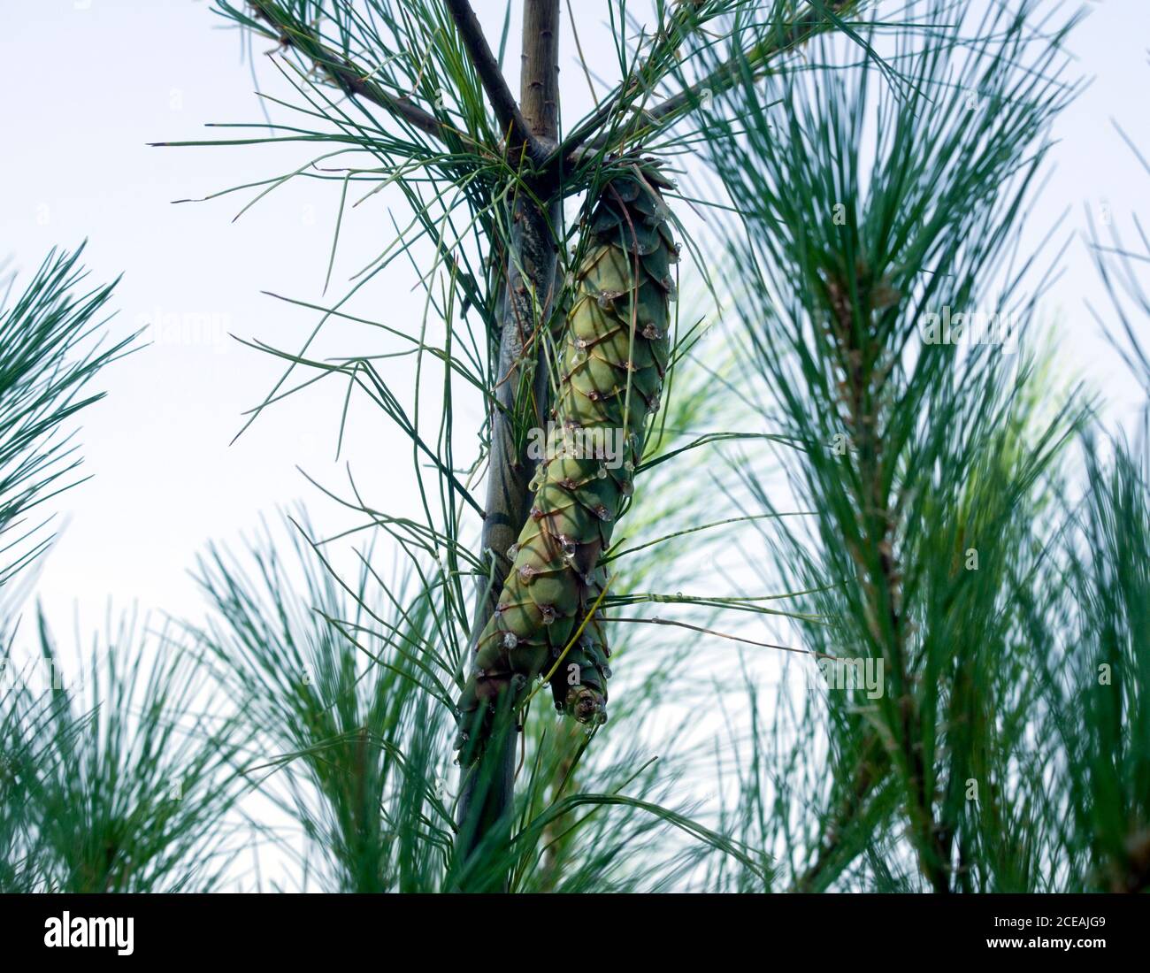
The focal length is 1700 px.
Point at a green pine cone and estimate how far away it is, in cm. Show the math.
Location: (585, 467)
Endpoints: (470, 762), (654, 172)
Apparent size = √((654 - 470)² + (762 - 172)²) = 618 px
Actual size ≈ 15.5 cm
Distance = focal length × actual size / apparent size = 1700 × 15.5 / 618 = 42.6 cm
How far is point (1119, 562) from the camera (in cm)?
34.0
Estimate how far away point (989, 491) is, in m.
0.36
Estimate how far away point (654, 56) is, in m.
0.46
